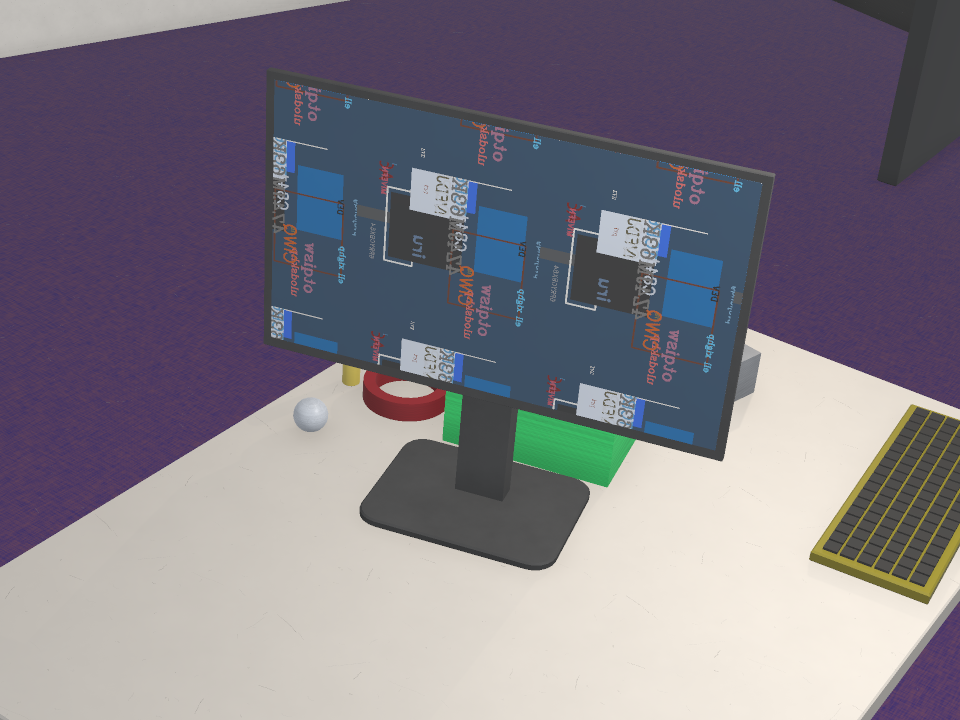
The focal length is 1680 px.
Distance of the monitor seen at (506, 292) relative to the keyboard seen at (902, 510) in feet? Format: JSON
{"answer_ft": 1.7}
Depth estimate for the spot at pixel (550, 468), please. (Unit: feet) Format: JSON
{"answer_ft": 6.2}
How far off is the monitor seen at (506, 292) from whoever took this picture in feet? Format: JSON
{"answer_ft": 5.5}
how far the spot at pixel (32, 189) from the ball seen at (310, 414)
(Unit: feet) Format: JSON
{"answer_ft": 8.3}
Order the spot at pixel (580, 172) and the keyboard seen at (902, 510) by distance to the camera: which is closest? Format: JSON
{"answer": "spot at pixel (580, 172)"}
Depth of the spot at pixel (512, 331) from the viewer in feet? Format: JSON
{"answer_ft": 5.6}
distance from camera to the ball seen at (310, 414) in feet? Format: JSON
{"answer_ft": 6.2}
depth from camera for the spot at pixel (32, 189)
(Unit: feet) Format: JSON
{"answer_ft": 13.8}
